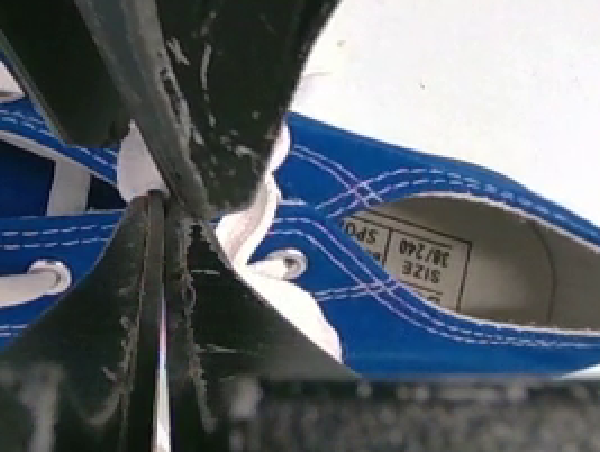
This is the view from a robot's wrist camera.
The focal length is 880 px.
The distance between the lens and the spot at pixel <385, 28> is 276mm.
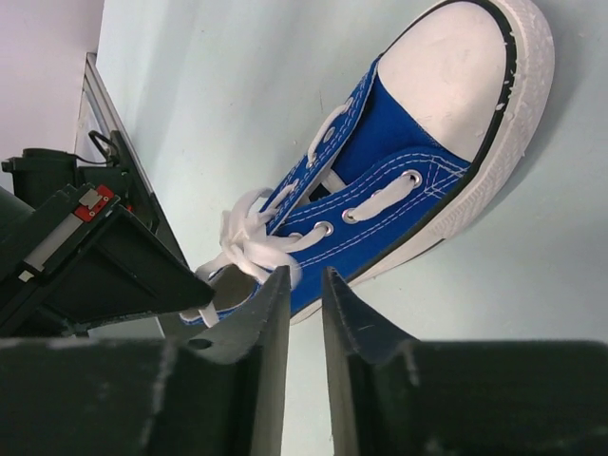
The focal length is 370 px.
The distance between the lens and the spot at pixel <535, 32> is 135mm.
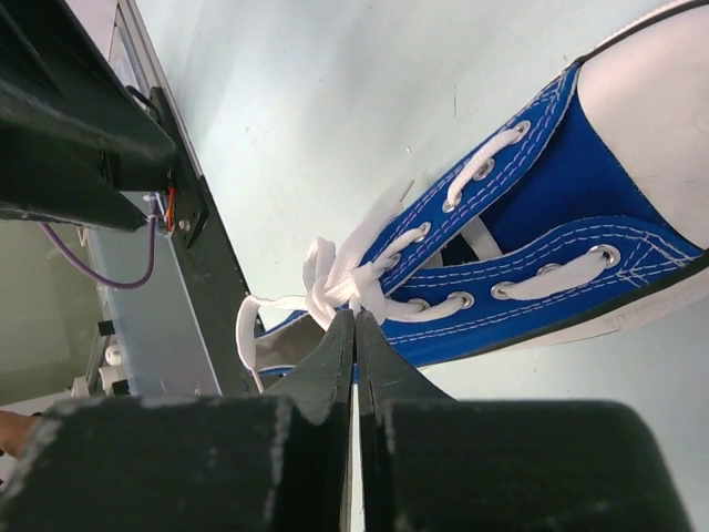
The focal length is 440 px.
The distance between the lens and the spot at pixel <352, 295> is 162mm.
